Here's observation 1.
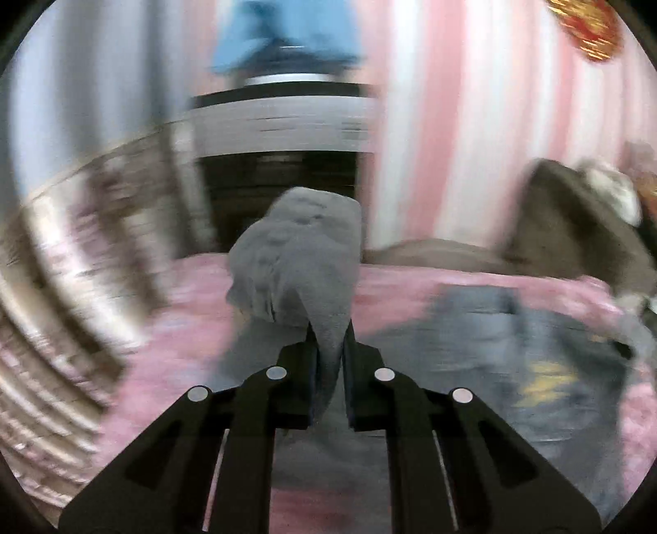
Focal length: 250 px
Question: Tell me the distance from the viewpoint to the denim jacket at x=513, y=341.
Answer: around 0.289 m

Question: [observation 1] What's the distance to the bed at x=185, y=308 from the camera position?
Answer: around 0.345 m

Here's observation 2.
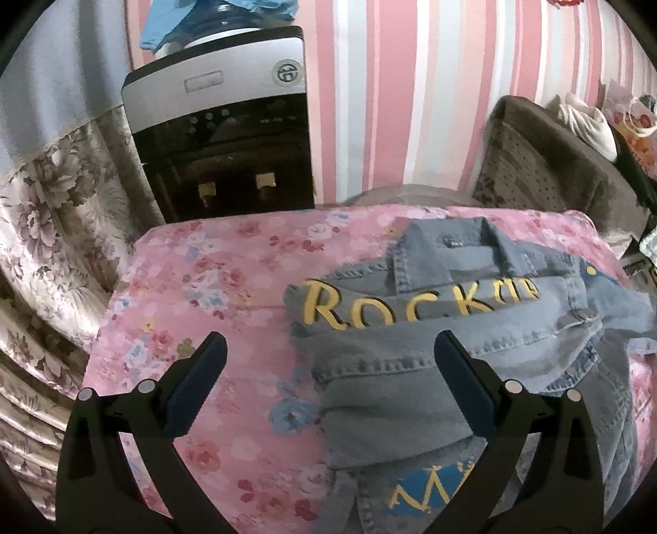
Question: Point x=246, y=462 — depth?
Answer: around 0.157 m

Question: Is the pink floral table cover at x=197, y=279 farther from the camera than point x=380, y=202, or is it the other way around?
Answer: point x=380, y=202

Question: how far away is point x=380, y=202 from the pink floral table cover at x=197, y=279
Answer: around 0.674 m

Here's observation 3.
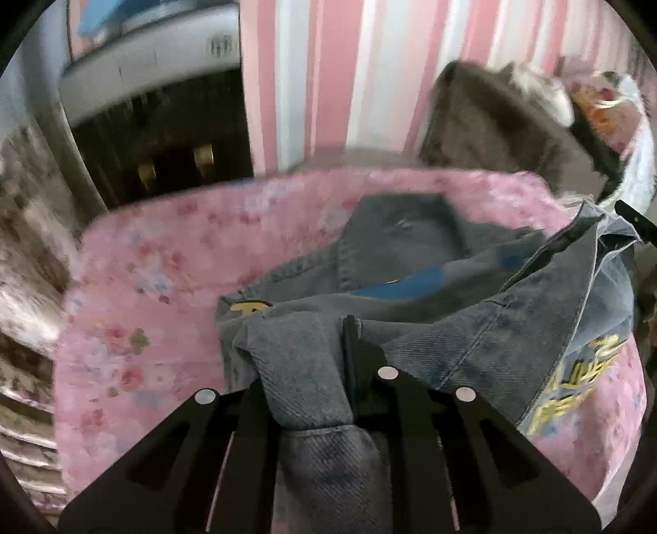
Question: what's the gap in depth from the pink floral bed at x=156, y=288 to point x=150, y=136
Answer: around 0.088 m

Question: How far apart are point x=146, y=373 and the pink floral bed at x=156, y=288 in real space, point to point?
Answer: around 0.101 m

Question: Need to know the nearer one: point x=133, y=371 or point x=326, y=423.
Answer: point x=326, y=423

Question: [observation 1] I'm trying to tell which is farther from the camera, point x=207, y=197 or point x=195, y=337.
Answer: point x=207, y=197

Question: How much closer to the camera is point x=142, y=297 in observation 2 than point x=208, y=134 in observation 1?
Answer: 0.122 m

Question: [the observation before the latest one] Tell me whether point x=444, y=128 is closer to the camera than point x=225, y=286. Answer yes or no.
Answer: no

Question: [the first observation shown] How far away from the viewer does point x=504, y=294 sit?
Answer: around 0.351 m

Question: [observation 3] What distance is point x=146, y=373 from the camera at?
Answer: around 0.187 m

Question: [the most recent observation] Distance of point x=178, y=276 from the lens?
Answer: around 0.257 m

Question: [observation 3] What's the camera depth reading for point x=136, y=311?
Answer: around 0.224 m

